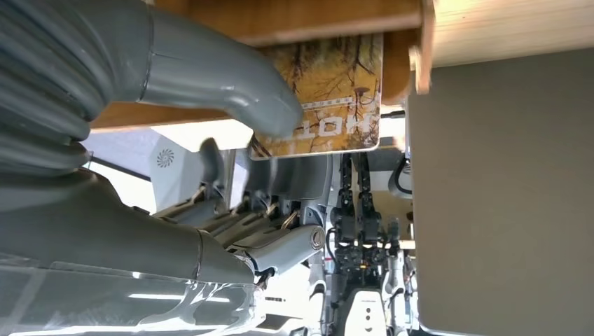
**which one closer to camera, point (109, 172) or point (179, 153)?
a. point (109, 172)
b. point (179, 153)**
b. point (179, 153)

